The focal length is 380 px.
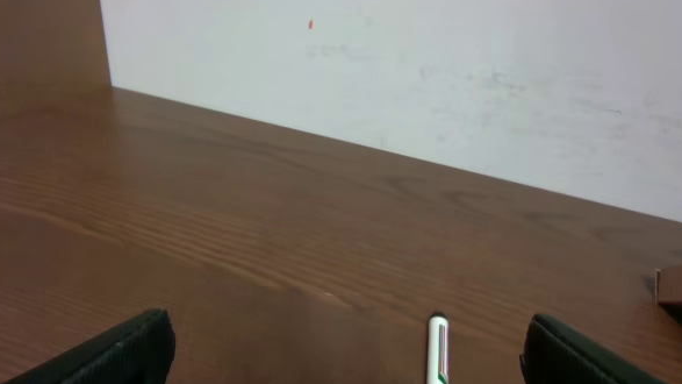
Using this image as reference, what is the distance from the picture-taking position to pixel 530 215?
51.5cm

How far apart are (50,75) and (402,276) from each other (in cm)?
58.8

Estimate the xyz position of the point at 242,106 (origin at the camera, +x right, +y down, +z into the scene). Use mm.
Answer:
(-167, -145, 644)

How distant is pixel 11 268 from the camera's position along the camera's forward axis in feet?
0.98

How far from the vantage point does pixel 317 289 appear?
335mm

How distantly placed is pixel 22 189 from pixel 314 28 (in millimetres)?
413

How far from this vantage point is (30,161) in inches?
17.13

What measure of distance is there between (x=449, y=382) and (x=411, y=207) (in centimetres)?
24.0

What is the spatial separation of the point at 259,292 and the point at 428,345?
146mm

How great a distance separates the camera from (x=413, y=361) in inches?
11.24

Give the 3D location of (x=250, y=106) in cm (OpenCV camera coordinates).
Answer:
(-15.3, -14.4, 64.0)

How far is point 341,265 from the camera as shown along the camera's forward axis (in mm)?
367

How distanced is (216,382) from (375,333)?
12.4 cm

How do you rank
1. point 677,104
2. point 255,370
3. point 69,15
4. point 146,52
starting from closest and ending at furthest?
point 255,370 → point 677,104 → point 69,15 → point 146,52

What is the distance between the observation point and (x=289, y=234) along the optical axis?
39.6cm

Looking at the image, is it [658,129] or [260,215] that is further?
[658,129]

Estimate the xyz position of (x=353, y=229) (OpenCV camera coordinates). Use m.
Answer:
(0.014, 0.042, 0.420)

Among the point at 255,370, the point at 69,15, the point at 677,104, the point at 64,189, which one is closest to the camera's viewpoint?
the point at 255,370

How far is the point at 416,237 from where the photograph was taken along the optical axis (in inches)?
16.77

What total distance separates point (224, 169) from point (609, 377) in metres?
0.47

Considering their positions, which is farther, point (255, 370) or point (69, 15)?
point (69, 15)

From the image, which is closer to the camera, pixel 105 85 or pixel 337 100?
pixel 337 100

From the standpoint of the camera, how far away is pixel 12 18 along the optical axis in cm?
49.8
